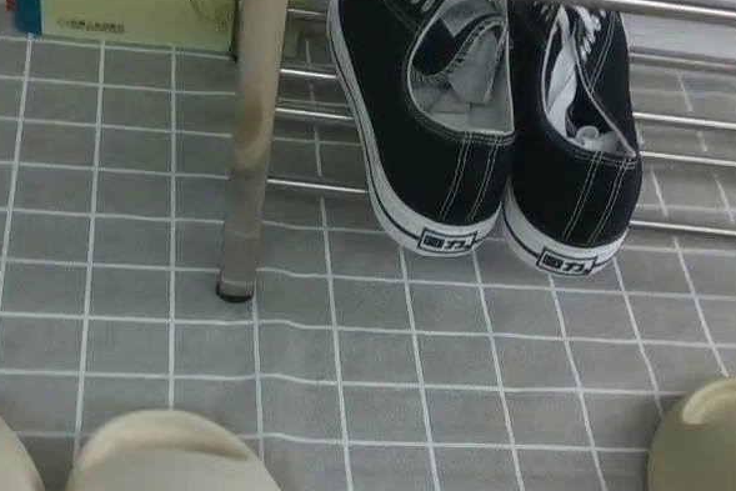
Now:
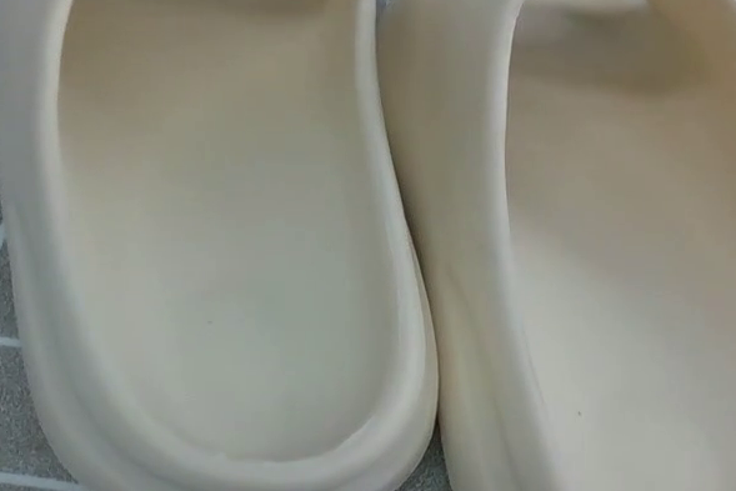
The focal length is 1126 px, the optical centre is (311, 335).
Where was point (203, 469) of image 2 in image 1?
out of view
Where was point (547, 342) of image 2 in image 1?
out of view
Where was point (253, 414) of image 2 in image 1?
out of view
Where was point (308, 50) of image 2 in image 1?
out of view
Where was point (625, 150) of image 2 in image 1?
out of view
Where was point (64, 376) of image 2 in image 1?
out of view
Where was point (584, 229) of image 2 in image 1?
out of view
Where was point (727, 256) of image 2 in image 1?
out of view
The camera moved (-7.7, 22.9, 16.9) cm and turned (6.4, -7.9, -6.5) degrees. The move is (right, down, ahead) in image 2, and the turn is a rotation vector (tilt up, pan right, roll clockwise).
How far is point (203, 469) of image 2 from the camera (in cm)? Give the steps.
Same point in image 1: out of view, so can't triangulate
Depth by eye ≈ 21.8 cm
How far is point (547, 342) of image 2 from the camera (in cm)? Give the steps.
Same point in image 1: out of view, so can't triangulate
Depth by eye ≈ 26.7 cm
